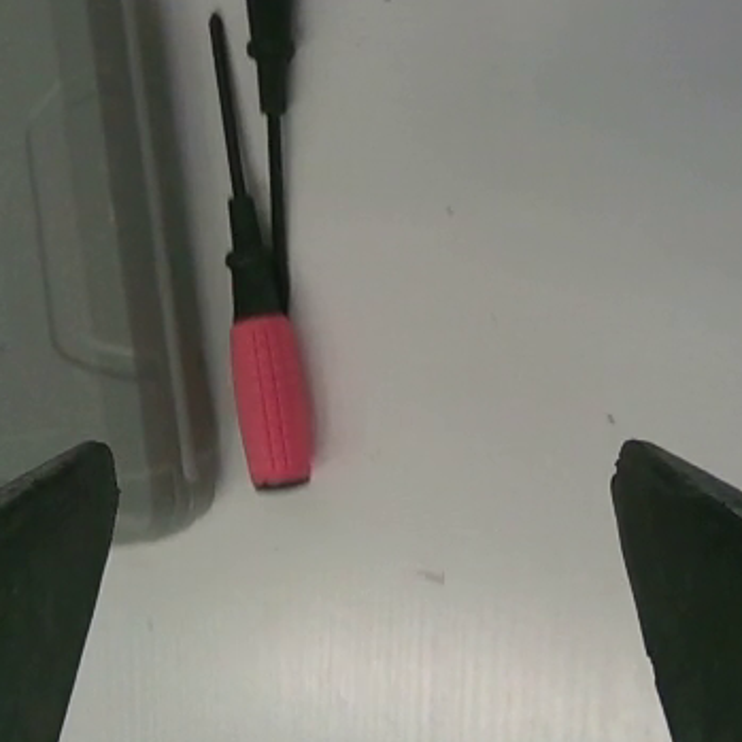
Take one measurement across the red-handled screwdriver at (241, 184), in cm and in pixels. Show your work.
True size ≈ 16.1 cm
Opposite edges: (217, 15), (285, 488)
Size in the image = √((285 - 217)² + (488 - 15)²) = 478 px
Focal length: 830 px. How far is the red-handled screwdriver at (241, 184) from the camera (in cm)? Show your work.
Distance = focal length × true size / size in the image = 830 × 16.1 / 478 = 28.0 cm
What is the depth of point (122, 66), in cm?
26.3
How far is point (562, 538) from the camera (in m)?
0.247
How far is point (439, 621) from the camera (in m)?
0.264
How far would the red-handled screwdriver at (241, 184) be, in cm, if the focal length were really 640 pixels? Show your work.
Distance = focal length × true size / size in the image = 640 × 16.1 / 478 = 21.6 cm
